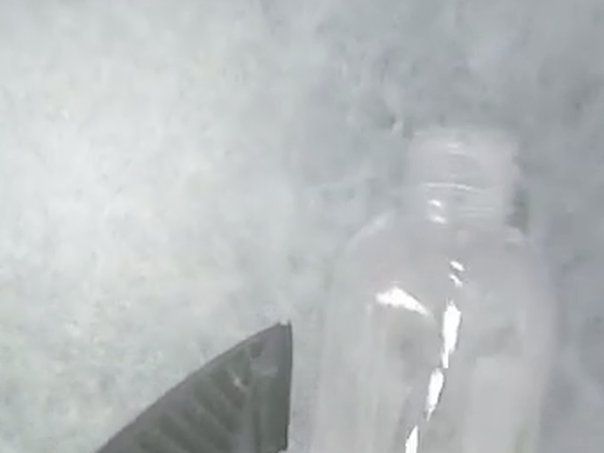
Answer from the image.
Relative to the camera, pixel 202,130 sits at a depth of 0.167 m.
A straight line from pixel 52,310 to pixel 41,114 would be 0.040 m long.
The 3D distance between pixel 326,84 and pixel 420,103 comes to 0.020 m.
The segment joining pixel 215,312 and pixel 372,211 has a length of 0.040 m.
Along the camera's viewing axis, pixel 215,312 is 0.173 m out.
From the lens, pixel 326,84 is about 0.167 m away.
